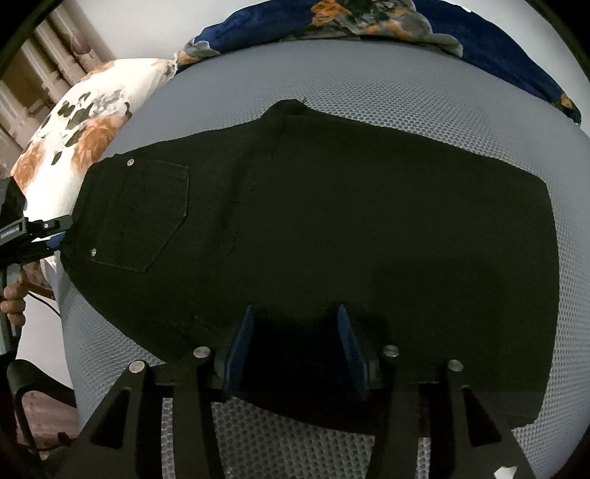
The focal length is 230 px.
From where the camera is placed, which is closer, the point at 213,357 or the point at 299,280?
the point at 213,357

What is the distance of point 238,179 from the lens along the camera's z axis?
0.170m

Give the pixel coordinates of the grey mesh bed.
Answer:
(368, 95)

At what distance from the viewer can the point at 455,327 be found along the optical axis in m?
0.100

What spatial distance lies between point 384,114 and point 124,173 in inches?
12.09

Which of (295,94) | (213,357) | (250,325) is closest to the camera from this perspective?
(213,357)

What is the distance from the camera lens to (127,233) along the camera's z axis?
185mm

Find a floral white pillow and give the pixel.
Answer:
[81, 125]

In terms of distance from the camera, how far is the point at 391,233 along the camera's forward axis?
12.9 centimetres

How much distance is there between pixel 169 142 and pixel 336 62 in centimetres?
26.0

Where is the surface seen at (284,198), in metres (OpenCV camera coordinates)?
(-0.007, -0.036, 0.155)

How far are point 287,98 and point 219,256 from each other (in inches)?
7.88

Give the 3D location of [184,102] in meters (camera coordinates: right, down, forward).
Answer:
(-0.188, -0.255, 0.298)

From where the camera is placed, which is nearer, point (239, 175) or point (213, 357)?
point (213, 357)

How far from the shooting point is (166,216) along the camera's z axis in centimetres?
17.9

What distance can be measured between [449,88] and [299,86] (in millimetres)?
200

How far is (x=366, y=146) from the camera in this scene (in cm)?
15.5

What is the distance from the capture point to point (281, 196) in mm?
157

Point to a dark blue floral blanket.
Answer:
[368, 18]

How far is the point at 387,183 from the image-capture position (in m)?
0.142
